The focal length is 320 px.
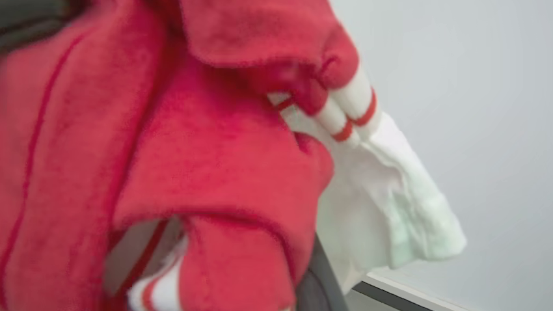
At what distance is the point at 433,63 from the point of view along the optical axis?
0.521m

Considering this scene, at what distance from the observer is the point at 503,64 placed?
0.465 metres

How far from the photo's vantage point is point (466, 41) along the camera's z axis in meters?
0.485

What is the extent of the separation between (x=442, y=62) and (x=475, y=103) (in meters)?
0.083

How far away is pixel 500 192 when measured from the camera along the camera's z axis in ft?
1.702

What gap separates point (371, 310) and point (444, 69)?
0.530m

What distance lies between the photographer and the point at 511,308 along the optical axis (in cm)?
56.6

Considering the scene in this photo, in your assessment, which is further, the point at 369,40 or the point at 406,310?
the point at 406,310

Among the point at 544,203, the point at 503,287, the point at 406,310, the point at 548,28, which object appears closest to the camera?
the point at 548,28

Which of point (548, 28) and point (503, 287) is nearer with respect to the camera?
point (548, 28)

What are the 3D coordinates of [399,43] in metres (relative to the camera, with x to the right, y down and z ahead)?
(0.205, -0.186, 0.543)

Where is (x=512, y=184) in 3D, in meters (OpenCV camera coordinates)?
(0.383, 0.047, 0.503)

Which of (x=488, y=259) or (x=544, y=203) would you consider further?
(x=488, y=259)

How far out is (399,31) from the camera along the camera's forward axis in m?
0.538

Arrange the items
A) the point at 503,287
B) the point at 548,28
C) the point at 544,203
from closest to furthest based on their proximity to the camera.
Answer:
the point at 548,28 < the point at 544,203 < the point at 503,287

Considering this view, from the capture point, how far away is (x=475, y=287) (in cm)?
59.6

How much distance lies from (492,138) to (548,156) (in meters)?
0.078

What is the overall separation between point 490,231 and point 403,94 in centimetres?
28.7

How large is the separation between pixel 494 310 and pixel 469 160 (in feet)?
1.036

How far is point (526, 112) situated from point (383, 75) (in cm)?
22.3

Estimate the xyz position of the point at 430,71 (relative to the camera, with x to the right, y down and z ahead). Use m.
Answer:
(0.251, -0.137, 0.528)

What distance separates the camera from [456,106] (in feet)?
1.703

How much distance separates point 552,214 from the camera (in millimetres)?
481
